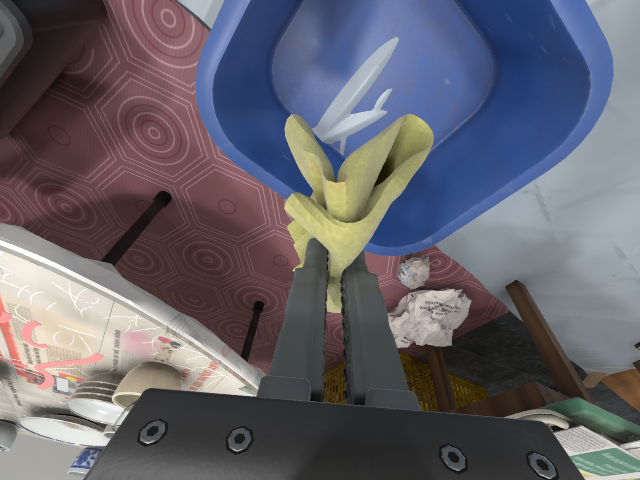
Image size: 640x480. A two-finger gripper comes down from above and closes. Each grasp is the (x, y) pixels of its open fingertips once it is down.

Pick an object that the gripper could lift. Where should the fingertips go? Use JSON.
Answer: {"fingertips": [[394, 274], [433, 266]]}

